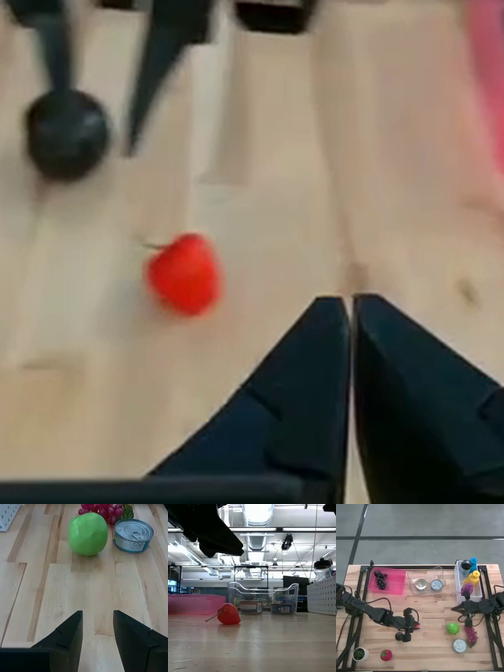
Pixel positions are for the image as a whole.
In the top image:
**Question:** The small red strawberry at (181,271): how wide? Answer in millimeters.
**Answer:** That'd be about 39 millimeters.

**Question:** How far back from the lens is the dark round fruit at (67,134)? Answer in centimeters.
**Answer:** Around 43.9 centimeters.

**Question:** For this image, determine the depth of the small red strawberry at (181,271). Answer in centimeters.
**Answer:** Estimated at 38.7 centimeters.

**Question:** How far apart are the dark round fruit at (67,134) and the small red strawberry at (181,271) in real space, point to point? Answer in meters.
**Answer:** approx 0.122 meters

